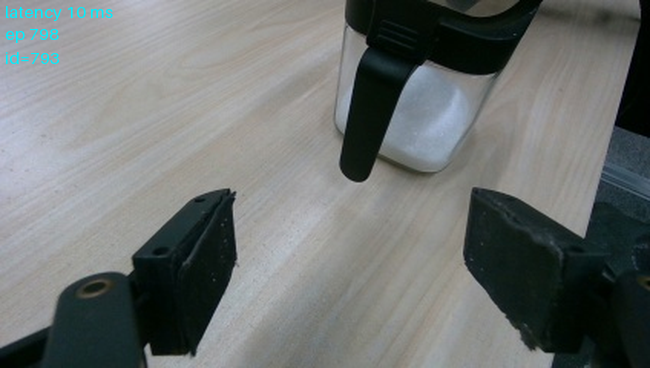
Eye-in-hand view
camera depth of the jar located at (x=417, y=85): 14.7 cm
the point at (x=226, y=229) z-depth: 9.1 cm
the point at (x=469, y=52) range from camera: 12.5 cm
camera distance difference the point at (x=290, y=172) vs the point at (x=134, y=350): 13.2 cm
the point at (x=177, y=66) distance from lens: 22.9 cm
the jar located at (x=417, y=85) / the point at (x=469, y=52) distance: 2.7 cm
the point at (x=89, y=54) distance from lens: 22.9 cm
